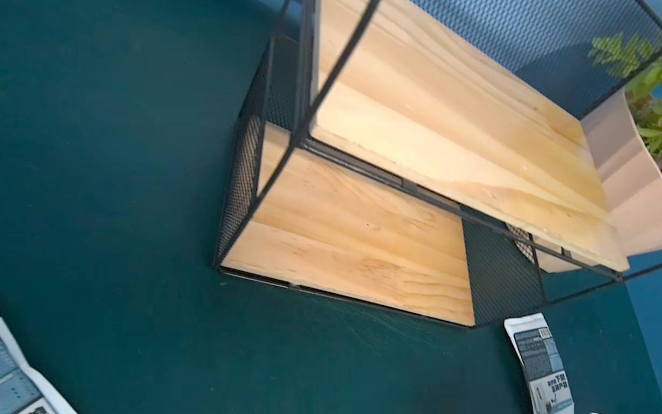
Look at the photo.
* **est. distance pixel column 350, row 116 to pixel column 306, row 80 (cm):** 2.7
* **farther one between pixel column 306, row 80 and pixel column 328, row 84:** pixel column 306, row 80
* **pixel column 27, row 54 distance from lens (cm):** 28.7
